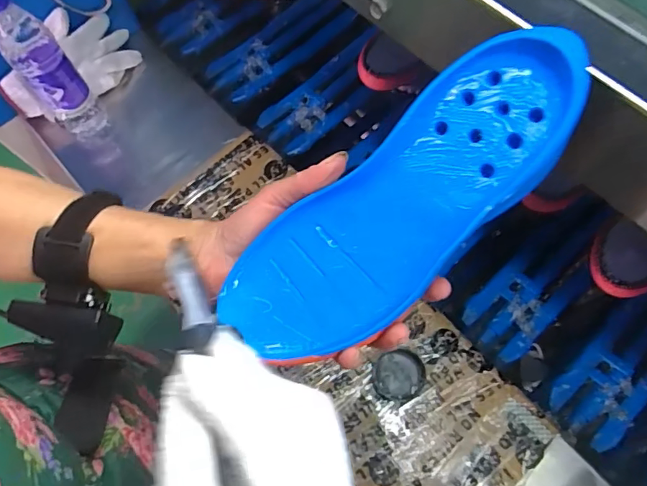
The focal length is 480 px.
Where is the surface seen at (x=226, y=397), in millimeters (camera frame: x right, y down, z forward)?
(-41, 66, 202)

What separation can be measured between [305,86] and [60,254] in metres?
0.536

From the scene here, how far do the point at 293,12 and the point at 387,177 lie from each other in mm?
655

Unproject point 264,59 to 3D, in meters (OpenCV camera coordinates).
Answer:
(-0.098, -0.303, 0.788)

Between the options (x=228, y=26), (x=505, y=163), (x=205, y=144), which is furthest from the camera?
(x=228, y=26)

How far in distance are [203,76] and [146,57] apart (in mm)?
95

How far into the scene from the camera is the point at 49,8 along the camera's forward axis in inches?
26.20

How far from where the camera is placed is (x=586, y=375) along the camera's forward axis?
59.0 cm

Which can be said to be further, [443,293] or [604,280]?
[604,280]

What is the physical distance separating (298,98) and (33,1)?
383mm

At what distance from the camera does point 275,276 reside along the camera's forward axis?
11.60 inches

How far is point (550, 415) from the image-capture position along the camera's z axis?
1.809 feet

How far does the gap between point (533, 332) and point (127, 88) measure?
71.0 centimetres

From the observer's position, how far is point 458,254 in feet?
2.161

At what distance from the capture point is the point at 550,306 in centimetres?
62.5

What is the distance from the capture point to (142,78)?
2.550ft

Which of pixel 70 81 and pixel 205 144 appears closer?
pixel 70 81

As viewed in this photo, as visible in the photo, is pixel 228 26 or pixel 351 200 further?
pixel 228 26

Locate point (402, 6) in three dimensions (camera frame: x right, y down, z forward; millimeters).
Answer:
(57, -170, 343)

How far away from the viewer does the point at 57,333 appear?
0.328 metres

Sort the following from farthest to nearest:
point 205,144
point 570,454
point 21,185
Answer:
point 205,144 > point 570,454 > point 21,185

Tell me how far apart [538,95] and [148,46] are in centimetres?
70.9

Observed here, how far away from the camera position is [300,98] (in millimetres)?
757
